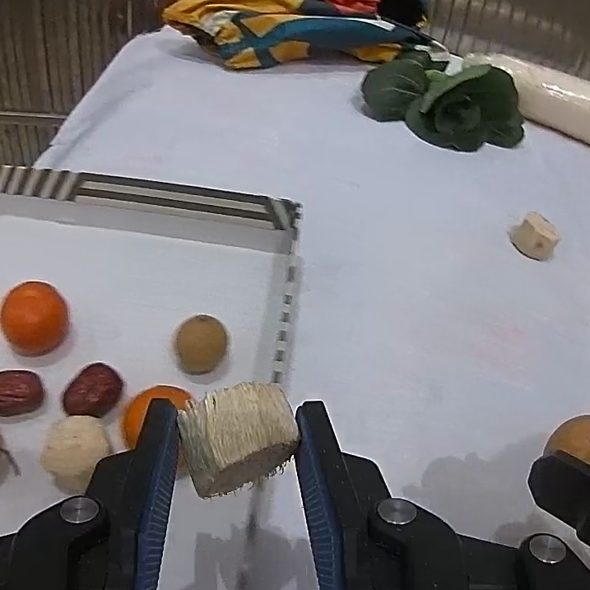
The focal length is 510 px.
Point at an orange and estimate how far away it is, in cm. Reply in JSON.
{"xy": [32, 314], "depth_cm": 21.4}
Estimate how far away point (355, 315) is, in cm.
26.2
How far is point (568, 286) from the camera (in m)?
0.290
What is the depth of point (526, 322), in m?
0.265
